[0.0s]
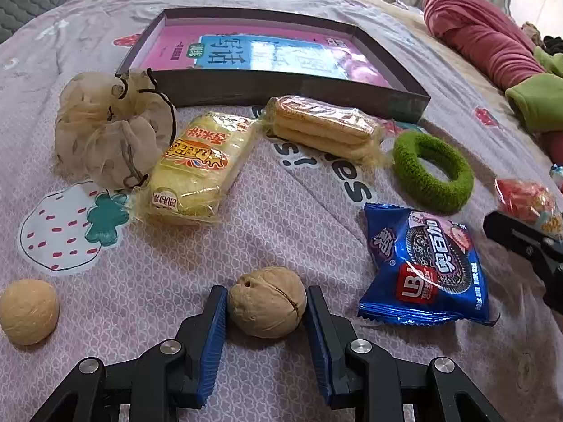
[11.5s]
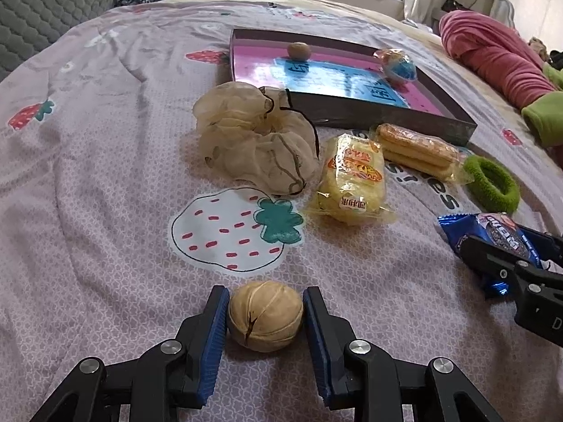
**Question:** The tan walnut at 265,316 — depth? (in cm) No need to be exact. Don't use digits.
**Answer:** ten centimetres

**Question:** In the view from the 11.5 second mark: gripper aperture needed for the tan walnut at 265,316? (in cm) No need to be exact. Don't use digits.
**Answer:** three centimetres

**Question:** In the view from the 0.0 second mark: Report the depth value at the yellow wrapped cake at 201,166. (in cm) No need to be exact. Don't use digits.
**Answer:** thirteen centimetres

